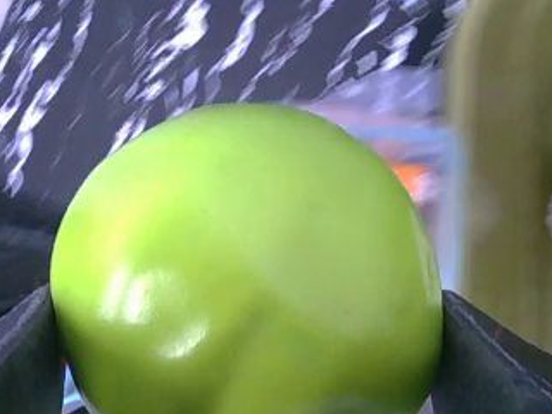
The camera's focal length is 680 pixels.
Pixel (169, 380) has a depth from the camera of 111 millimetres.
Measured in 3D, the distance from pixel (169, 380) to the apple at (247, 294) is 20 millimetres.
The estimated depth of the apple at (247, 294) from the camera is 109 millimetres.
The camera is separated from pixel (525, 190) by 340 millimetres.
The estimated depth of pixel (366, 99) from the camera is 474 millimetres.
In terms of distance to the camera, between pixel (342, 100) and pixel (223, 366) the larger belongs to pixel (342, 100).
